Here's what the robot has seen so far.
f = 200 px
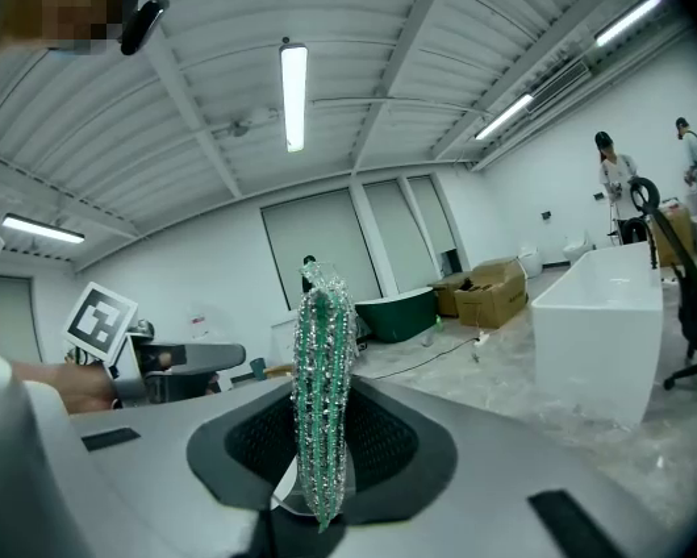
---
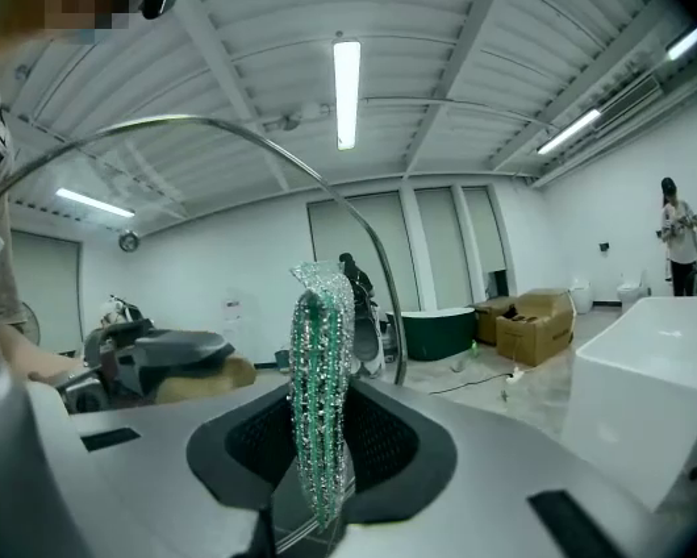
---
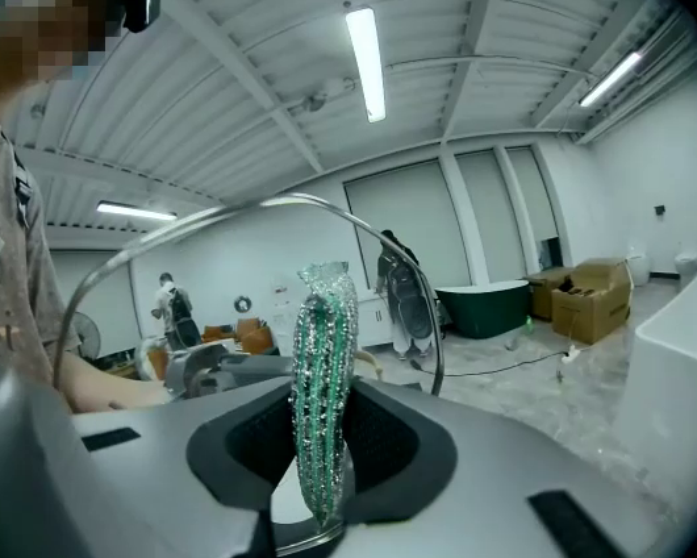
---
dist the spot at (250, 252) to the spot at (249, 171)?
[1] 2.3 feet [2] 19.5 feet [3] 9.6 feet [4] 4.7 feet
4
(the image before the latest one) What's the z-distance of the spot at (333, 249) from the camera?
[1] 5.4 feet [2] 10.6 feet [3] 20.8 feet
2
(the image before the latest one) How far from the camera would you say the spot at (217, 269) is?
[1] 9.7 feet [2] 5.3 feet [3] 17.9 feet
1
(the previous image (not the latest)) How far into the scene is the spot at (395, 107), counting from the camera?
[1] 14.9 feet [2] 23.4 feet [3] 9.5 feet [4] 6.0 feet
4
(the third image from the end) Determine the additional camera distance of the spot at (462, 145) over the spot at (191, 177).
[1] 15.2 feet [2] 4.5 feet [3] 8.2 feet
2
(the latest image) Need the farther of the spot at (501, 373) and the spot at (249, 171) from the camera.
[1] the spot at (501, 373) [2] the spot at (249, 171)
2
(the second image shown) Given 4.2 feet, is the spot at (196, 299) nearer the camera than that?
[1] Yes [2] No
2
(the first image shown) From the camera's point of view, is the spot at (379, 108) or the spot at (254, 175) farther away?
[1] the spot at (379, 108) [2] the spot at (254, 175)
2
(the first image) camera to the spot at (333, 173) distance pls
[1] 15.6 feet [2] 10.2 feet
2
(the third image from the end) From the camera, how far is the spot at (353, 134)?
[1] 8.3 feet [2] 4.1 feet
1
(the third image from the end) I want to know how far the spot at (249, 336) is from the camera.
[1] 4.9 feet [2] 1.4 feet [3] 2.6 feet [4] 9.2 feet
4
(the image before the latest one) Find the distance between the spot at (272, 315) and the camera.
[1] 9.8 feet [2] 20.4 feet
1
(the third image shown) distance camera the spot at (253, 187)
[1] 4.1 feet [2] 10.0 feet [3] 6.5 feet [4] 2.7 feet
2
